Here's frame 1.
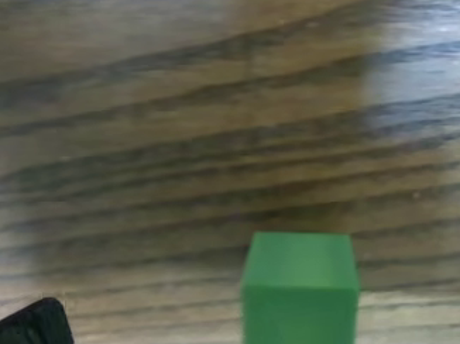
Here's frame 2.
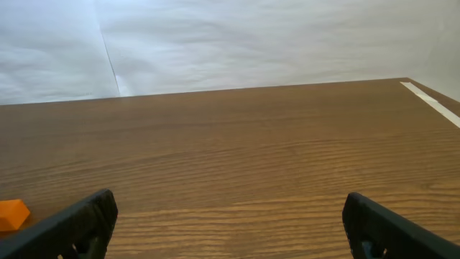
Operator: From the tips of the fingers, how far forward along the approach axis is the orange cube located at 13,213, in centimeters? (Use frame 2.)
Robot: Approx. 9.6 cm.
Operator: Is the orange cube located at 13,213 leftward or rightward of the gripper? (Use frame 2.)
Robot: The orange cube located at 13,213? left.
